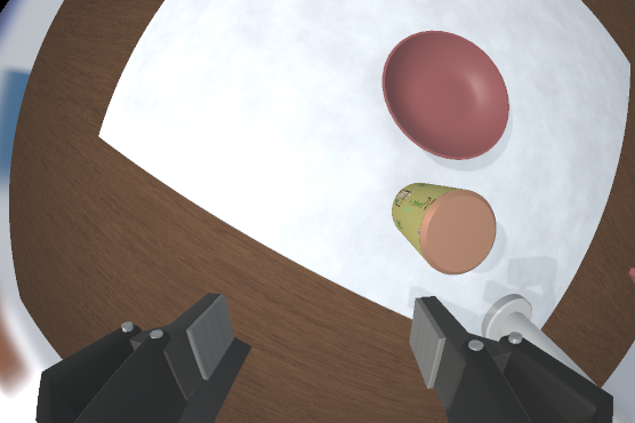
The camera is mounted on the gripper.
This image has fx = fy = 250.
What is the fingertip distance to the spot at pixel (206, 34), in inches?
around 15.0 in
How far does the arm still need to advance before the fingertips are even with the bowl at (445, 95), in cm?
around 18.7 cm
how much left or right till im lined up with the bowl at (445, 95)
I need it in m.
0.135 m to the right
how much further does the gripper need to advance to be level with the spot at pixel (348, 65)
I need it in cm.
around 19.3 cm
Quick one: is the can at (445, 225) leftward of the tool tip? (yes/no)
no
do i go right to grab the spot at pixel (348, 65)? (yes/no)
yes
